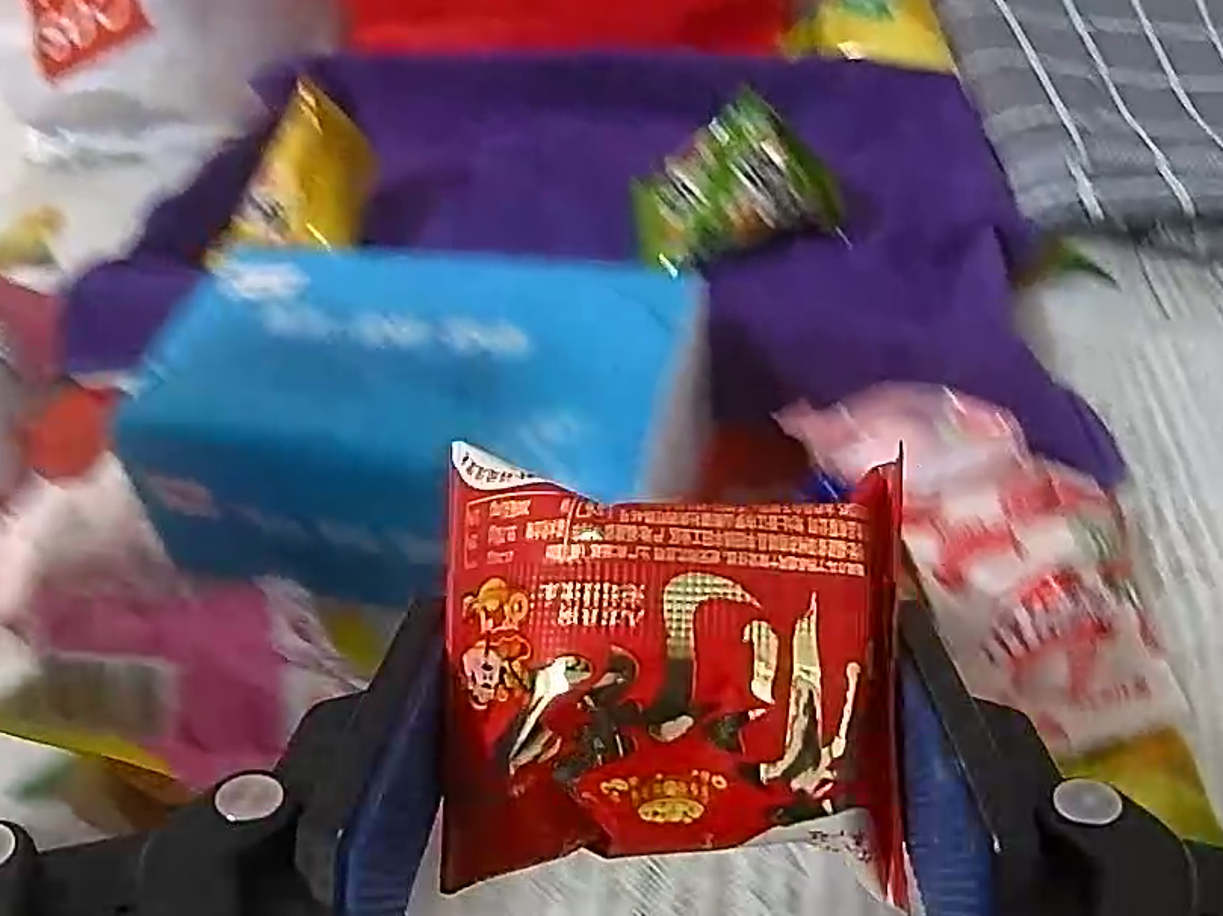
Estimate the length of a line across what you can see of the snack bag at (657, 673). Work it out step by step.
Physical size ≈ 5.1 cm
Edges: (447, 667), (893, 680)
Apparent size = √((893 − 447)² + (680 − 667)²) = 446 px
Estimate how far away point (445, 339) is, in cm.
23.6
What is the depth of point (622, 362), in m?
0.228
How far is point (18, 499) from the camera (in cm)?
16.0
